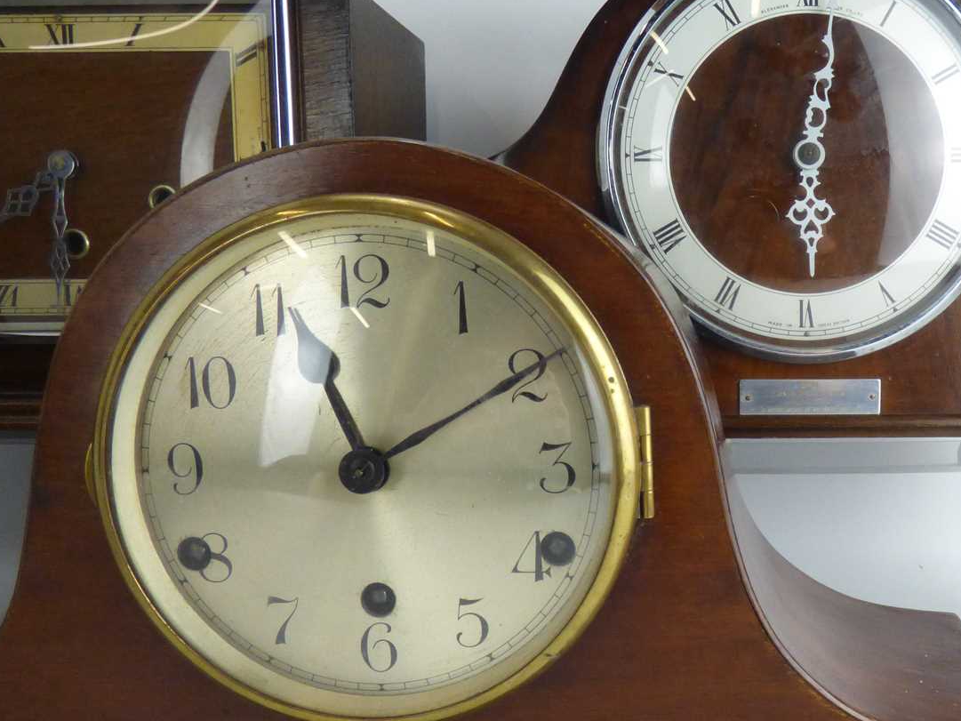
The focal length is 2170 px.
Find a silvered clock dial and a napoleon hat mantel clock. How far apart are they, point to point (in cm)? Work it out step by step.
Silvered clock dial: pixel (366, 460), depth ~ 59.7 cm
Napoleon hat mantel clock: pixel (852, 188), depth ~ 74.5 cm
Gap across the image ~ 18.0 cm
Depth gap = 74.5 - 59.7 = 14.8 cm
Straight-line distance = sqrt(gap across the image**2 + depth gap**2) = sqrt(18.0**2 + 14.8**2) = 23.3 cm
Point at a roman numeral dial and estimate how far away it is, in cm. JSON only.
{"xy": [806, 148], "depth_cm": 74.3}
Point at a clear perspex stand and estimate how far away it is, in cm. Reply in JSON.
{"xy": [916, 526], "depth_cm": 89.8}
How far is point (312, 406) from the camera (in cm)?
60.0
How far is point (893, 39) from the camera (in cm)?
74.2
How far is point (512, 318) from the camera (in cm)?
59.9
